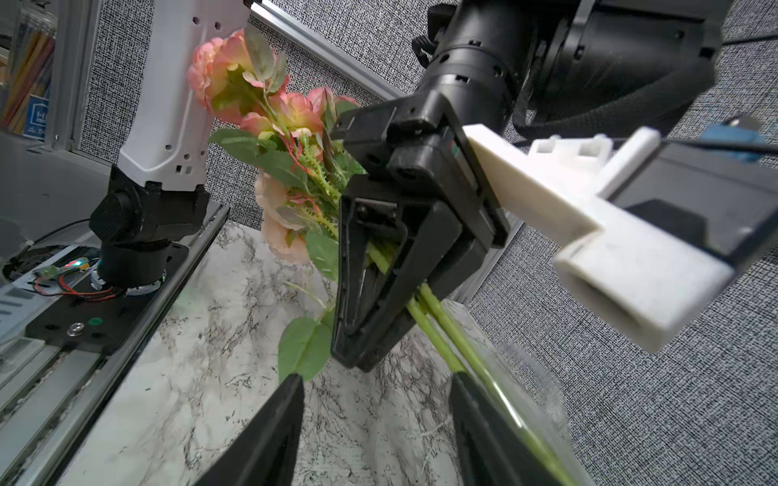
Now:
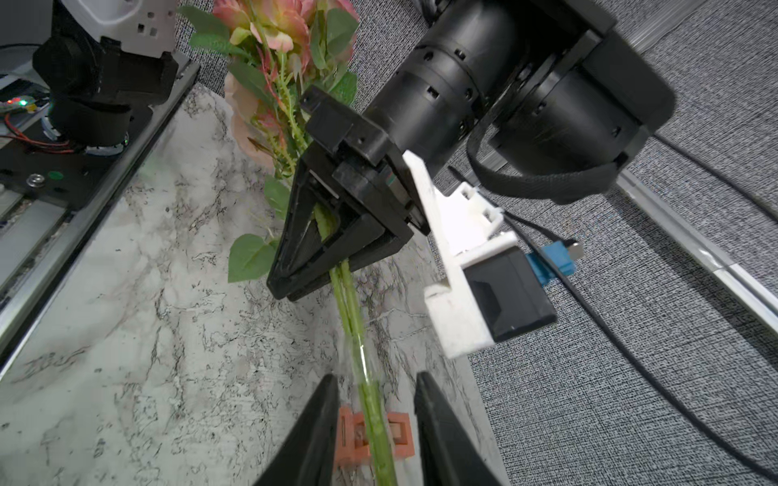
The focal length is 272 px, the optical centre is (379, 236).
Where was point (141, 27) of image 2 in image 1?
[179, 167]
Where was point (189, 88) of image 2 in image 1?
[221, 226]
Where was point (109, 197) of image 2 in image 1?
[144, 334]
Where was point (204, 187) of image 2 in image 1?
[236, 307]
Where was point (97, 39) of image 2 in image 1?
[142, 184]
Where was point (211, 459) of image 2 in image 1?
out of view
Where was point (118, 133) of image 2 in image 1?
[157, 271]
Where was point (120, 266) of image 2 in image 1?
[149, 408]
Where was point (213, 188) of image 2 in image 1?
[244, 306]
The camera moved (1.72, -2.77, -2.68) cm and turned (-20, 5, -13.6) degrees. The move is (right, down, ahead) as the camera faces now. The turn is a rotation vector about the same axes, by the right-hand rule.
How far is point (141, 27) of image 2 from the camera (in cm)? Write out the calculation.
Same point in image 1: (179, 167)
Lens distortion: small, but non-square pixels can throw off triangulation
Depth ≈ 24.9 cm
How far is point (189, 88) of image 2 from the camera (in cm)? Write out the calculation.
Same point in image 1: (221, 226)
Lens distortion: small, but non-square pixels can throw off triangulation
Depth ≈ 51.5 cm
